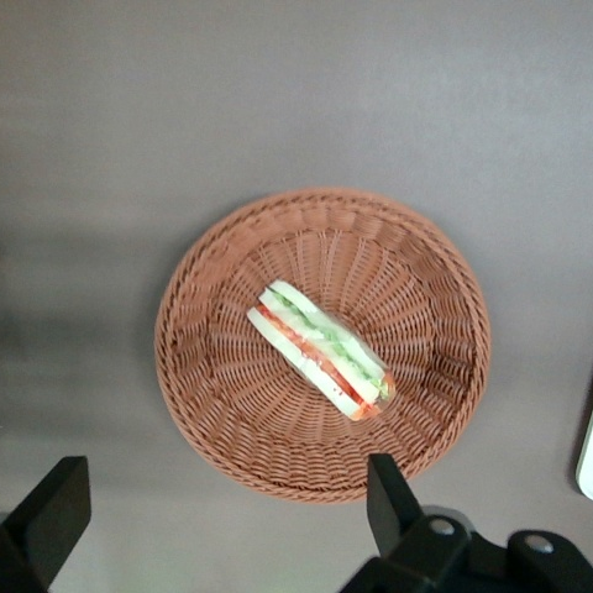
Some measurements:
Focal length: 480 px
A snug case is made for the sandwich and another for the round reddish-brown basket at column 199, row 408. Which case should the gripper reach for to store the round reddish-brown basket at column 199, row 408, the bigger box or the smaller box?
the bigger box
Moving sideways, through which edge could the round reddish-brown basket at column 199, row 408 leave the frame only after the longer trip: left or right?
right
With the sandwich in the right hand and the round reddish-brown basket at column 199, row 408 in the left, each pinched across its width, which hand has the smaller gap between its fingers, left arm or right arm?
right arm
